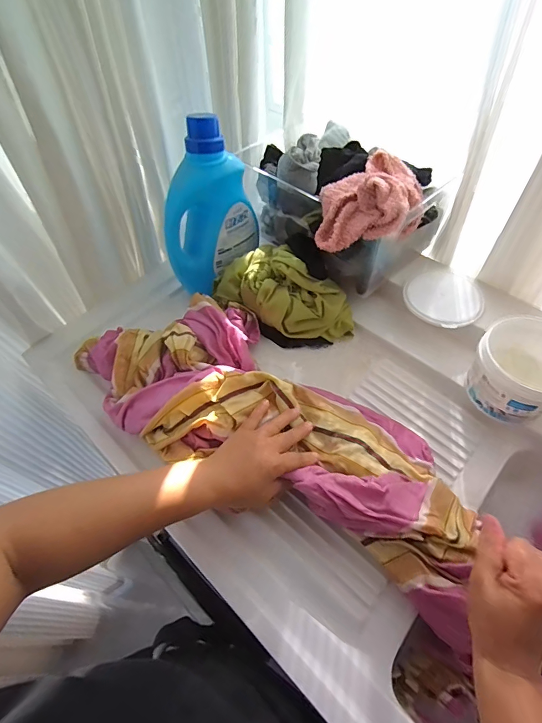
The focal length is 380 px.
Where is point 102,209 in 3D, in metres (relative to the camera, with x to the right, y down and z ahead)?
(-0.297, -0.267, 0.676)

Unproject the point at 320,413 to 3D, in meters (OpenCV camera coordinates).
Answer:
(0.067, 0.071, 0.518)

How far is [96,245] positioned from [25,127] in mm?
221

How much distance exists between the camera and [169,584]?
1.481m

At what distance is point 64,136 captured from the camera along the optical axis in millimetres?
539

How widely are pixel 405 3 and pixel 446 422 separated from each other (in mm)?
694

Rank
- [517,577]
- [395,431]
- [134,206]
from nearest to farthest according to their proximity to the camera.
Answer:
[517,577] < [395,431] < [134,206]

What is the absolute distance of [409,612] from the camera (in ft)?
1.451

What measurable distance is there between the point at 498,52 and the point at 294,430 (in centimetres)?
50.8

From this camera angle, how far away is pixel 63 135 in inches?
21.10

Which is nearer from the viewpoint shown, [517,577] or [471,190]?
[517,577]

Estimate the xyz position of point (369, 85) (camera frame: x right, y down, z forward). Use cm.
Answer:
(18.8, -52.6, 73.1)

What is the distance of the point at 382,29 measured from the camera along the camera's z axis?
666 mm

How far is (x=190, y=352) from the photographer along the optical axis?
0.576 metres

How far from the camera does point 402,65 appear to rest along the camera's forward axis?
712 mm

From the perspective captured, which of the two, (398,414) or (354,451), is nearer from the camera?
(354,451)

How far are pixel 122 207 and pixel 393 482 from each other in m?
0.676

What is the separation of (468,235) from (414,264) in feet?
0.329

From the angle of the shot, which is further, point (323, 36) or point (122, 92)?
point (323, 36)

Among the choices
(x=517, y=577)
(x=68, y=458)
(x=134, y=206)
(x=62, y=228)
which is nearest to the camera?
(x=517, y=577)

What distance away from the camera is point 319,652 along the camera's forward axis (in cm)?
40.9

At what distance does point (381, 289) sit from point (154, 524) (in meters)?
0.532

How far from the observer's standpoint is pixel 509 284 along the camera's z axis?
2.101 feet
